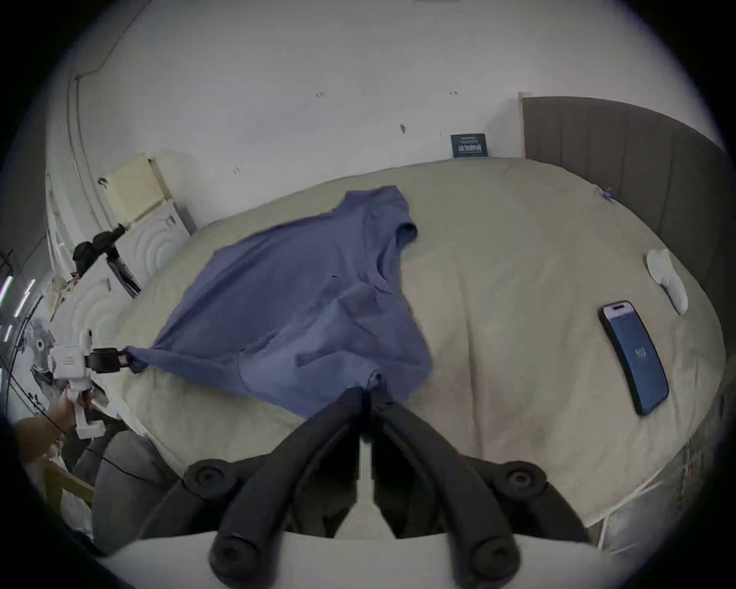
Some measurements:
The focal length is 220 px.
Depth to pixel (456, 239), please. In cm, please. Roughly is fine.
34 cm.
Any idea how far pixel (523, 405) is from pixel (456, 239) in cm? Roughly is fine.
27 cm.
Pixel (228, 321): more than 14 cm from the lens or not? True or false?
True.
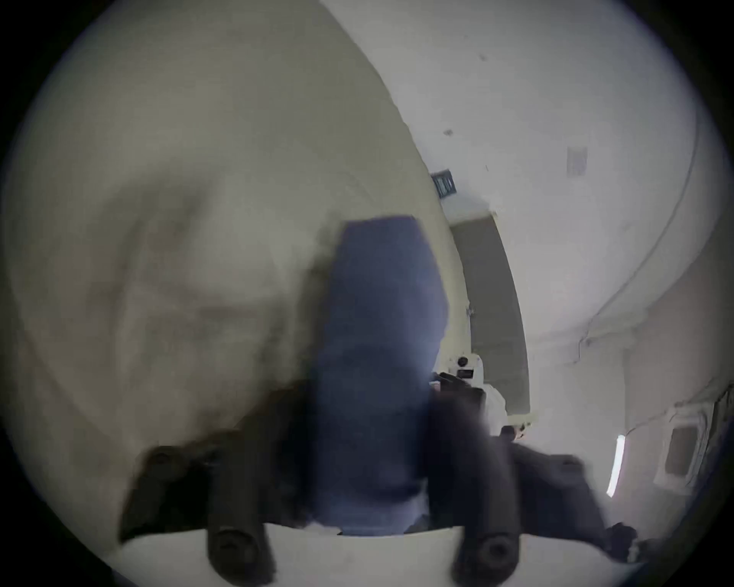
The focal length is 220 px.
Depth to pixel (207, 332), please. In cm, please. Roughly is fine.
7 cm.
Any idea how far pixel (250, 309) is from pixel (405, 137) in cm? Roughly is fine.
78 cm.
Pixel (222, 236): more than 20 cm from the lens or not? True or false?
False.
